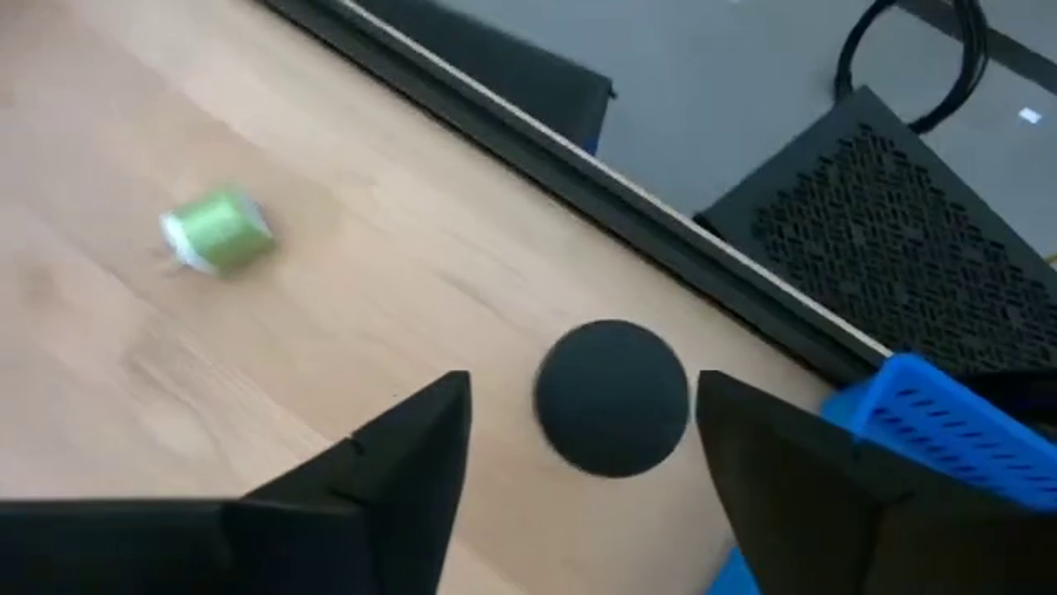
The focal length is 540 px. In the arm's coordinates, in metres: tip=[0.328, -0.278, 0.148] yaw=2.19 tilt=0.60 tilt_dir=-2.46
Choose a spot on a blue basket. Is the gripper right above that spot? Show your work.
Blue basket: pixel (912, 412)
Going straight down, the gripper lands at: (567, 414)
Offset right in the image ≈ 0.146 m
Offset up in the image ≈ -0.001 m
Image right, in the arm's axes = (cos(yaw), sin(yaw)) = (cos(2.19), sin(2.19)) = (-0.580, 0.814)
Image up, in the arm's axes = (-sin(yaw), cos(yaw)) = (-0.814, -0.580)
Move = offset right × image right + offset up × image up = 0.146 × (-0.580, 0.814) + (-0.001) × (-0.814, -0.580) = (-0.084, 0.119) m
Goal = tip + move = (0.328, -0.278) + (-0.084, 0.119) = (0.244, -0.159) m
Distance to move = √((-0.084)² + 0.119²) = 0.146 m
Lined up (within 0.02 m)? 0.146 ≥ 0.02, so no
